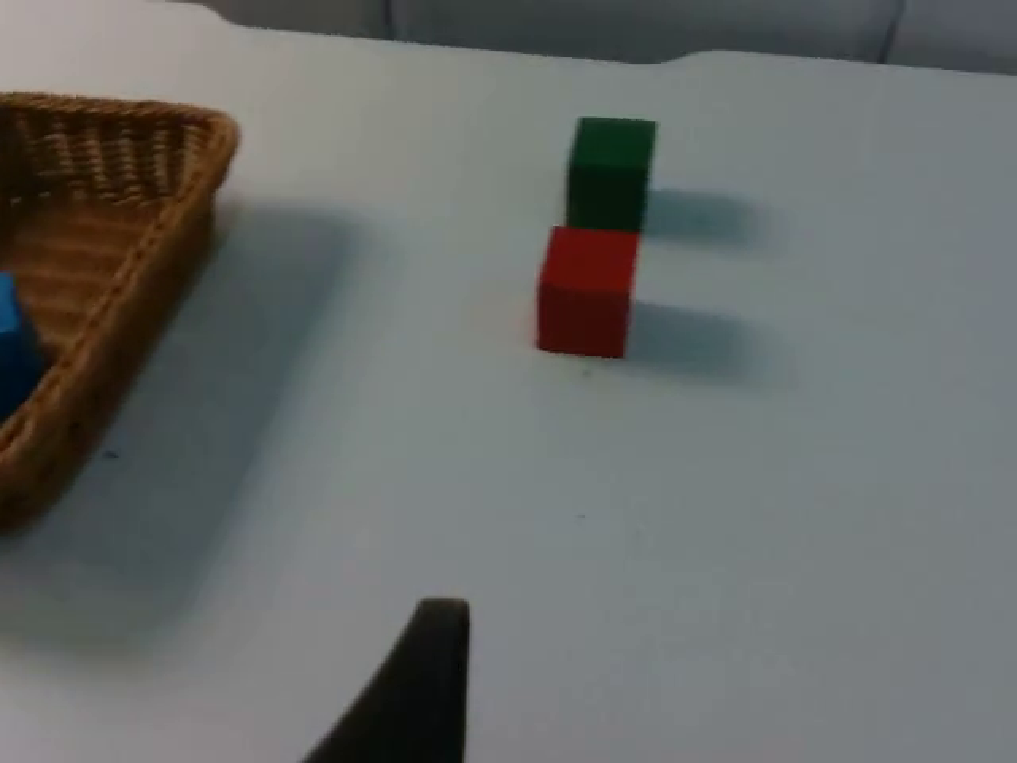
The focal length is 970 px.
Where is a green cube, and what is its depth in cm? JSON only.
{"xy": [612, 150], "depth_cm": 57.9}
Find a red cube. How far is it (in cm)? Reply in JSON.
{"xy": [583, 290], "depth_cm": 50.0}
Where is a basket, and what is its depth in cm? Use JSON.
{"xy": [107, 182], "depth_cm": 62.5}
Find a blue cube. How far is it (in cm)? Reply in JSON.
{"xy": [26, 358], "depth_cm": 48.4}
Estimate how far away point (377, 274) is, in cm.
59.0
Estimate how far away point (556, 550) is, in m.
0.452
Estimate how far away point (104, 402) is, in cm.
50.4
